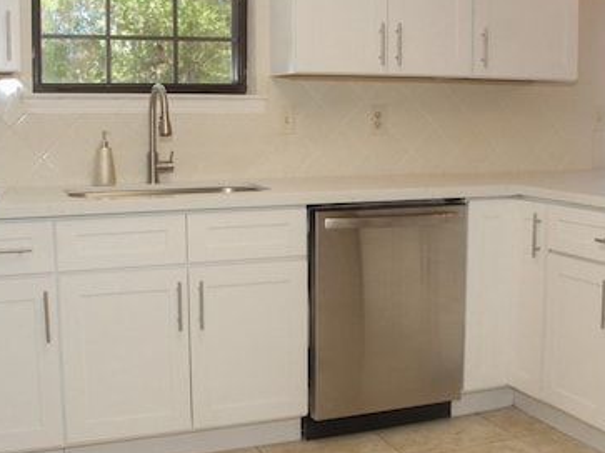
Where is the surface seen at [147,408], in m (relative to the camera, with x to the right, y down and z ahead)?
(-0.50, 0.59, 2.71)

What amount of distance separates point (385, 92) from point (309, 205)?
976mm

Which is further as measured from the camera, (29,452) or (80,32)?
(80,32)

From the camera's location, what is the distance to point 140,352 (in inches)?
106

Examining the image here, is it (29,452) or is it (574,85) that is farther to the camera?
(574,85)

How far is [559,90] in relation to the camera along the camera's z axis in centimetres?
388

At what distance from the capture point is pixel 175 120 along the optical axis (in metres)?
3.26

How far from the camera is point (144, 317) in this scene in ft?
8.77

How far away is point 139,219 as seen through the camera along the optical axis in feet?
8.64

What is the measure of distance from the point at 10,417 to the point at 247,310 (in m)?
0.80

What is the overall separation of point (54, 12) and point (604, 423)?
246 centimetres

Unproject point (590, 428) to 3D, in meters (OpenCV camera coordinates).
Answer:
(1.00, 0.70, 2.87)

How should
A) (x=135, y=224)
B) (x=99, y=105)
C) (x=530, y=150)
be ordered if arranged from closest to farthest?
(x=135, y=224) < (x=99, y=105) < (x=530, y=150)

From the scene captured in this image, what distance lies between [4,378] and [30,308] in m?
0.23

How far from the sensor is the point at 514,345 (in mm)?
3155

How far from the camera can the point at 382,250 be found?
2867 millimetres

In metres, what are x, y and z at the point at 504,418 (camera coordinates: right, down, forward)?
(0.77, 0.73, 3.15)

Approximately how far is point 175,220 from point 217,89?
0.89 meters

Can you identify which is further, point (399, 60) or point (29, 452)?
point (399, 60)

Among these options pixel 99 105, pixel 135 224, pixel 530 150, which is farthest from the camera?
pixel 530 150

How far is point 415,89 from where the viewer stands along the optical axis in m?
3.61

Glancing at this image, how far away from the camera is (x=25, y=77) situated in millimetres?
3066

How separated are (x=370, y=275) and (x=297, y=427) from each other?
0.61m
